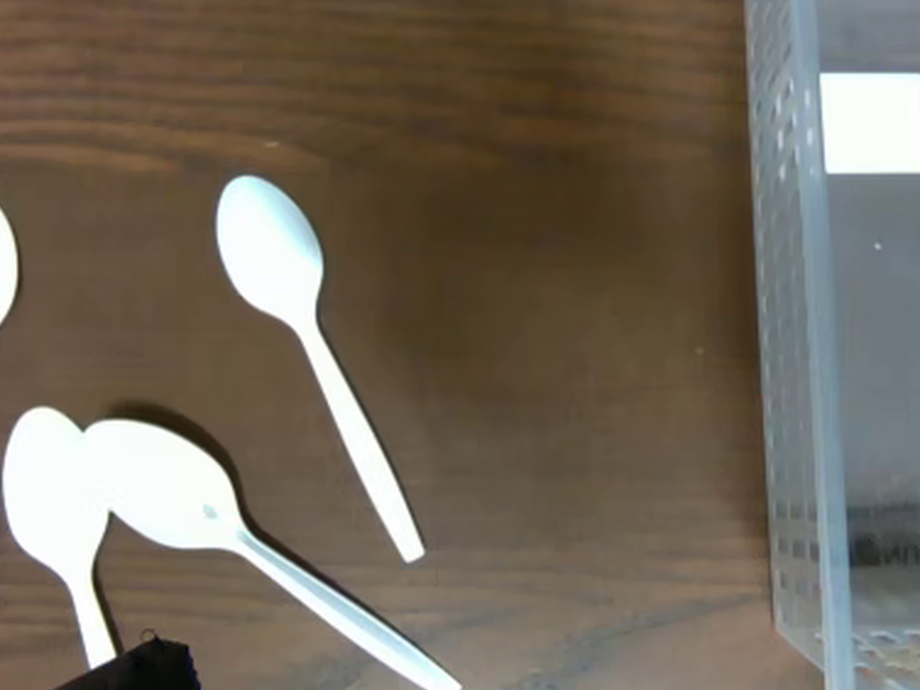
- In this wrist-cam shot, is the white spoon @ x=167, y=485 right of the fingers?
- No
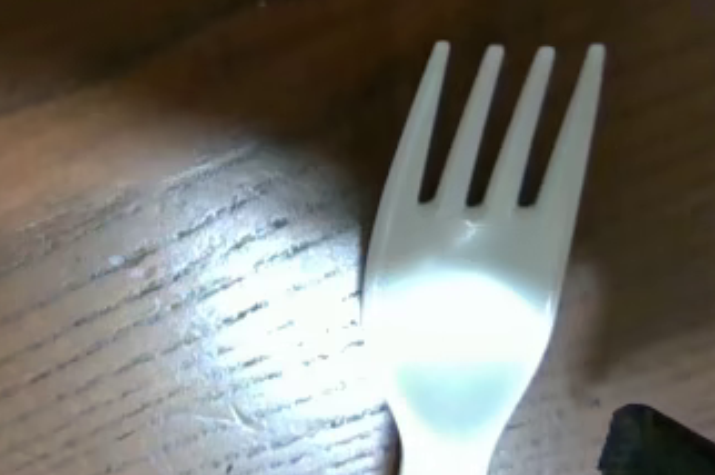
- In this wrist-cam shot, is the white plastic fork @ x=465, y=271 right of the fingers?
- Yes
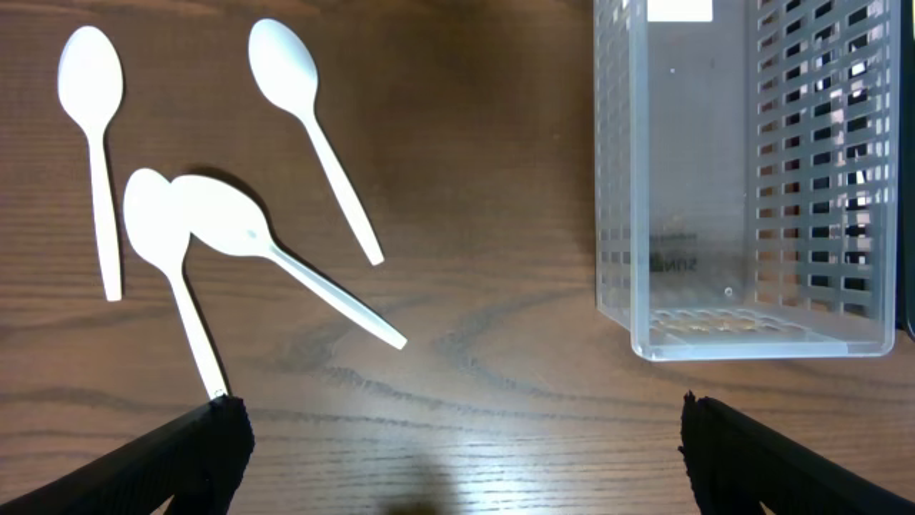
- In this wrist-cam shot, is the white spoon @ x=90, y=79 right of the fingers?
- No
